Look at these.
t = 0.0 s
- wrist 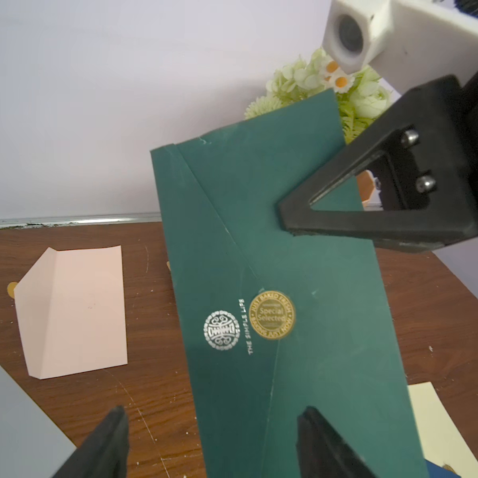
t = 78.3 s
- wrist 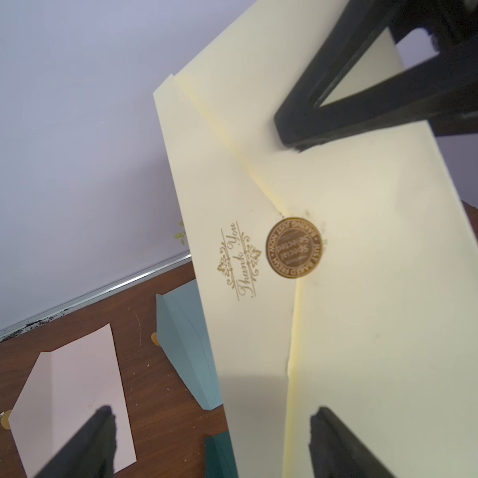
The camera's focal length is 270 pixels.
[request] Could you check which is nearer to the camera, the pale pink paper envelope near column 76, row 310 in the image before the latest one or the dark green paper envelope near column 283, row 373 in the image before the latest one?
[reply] Closer: the dark green paper envelope
